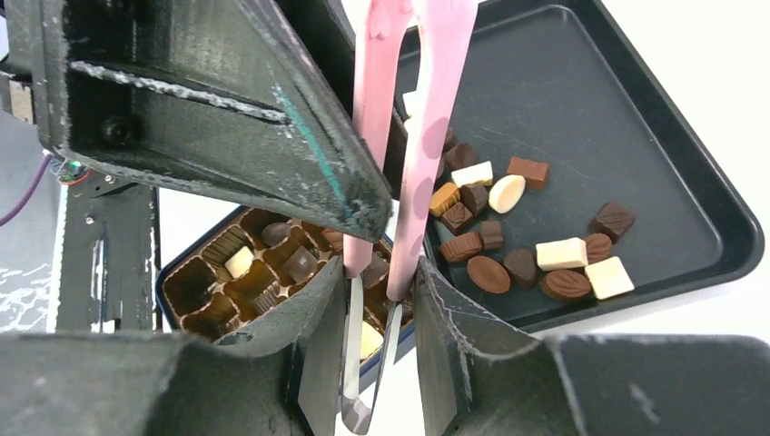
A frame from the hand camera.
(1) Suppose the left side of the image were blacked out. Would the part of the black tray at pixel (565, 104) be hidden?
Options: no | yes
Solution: no
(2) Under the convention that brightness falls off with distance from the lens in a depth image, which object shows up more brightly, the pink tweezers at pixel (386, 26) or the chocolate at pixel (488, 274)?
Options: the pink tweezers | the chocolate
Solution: the pink tweezers
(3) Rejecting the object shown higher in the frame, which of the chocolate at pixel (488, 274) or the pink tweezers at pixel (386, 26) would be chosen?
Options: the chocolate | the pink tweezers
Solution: the chocolate
